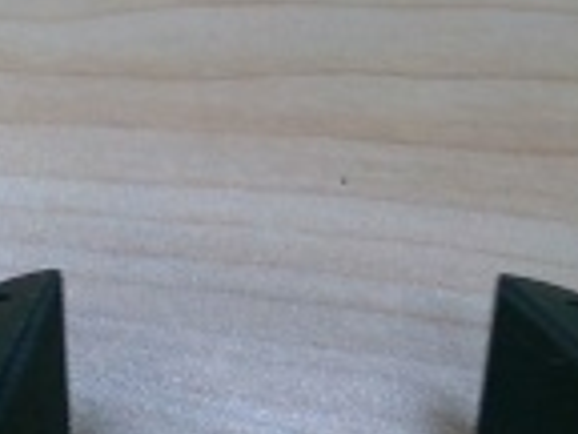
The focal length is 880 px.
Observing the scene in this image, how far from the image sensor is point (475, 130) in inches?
5.53

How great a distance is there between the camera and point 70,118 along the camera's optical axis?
134 millimetres

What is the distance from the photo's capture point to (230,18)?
150 mm

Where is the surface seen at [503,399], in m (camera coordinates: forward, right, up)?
(0.090, 0.022, -0.019)

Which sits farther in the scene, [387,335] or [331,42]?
[331,42]

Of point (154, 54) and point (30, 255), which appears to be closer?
point (30, 255)

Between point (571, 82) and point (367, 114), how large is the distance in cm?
3.5

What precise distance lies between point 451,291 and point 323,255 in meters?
0.018

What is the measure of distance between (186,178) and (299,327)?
0.029m

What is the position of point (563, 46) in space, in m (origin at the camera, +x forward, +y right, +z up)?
(0.153, 0.045, 0.028)

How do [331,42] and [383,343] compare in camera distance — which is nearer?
[383,343]

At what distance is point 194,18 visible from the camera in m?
0.149

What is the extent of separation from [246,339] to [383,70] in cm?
5.4

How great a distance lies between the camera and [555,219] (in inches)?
5.20

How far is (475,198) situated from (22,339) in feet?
0.252

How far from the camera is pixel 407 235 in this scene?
128mm

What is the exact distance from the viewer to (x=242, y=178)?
0.131m

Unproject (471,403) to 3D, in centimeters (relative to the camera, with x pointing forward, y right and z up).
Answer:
(11.4, 2.3, -2.4)

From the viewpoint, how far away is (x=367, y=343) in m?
0.117

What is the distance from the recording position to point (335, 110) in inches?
5.52
